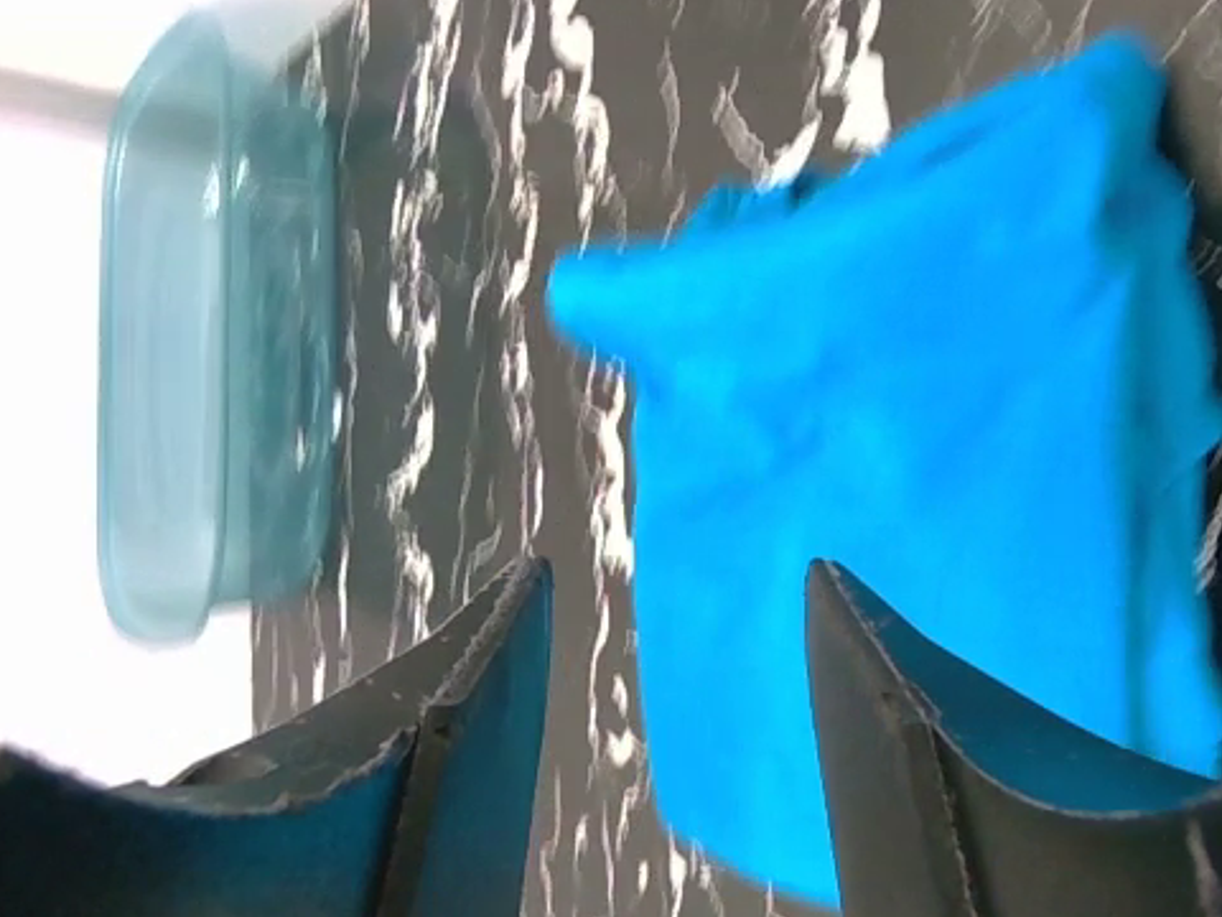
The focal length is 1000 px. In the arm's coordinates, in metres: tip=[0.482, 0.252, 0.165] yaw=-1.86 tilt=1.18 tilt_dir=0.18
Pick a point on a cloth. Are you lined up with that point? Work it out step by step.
Cloth: pixel (922, 368)
Going straight down, the gripper lands at: (1024, 572)
Gap right in the image ≈ -0.020 m
Gap up in the image ≈ 0.048 m
Image right, in the arm's axes = (cos(yaw), sin(yaw)) = (cos(-1.86), sin(-1.86)) = (-0.285, -0.958)
Image up, in the arm's axes = (-sin(yaw), cos(yaw)) = (0.958, -0.285)
Move = gap right * image right + gap up * image up = -0.020 * (-0.285, -0.958) + 0.048 * (0.958, -0.285) = (0.052, 0.005) m
Goal = tip + move = (0.482, 0.252) + (0.052, 0.005) = (0.534, 0.257) m
Length of the move = sqrt(0.052^2 + 0.005^2) = 0.052 m
Lined up (within 0.02 m)? 0.052 >= 0.02, so no
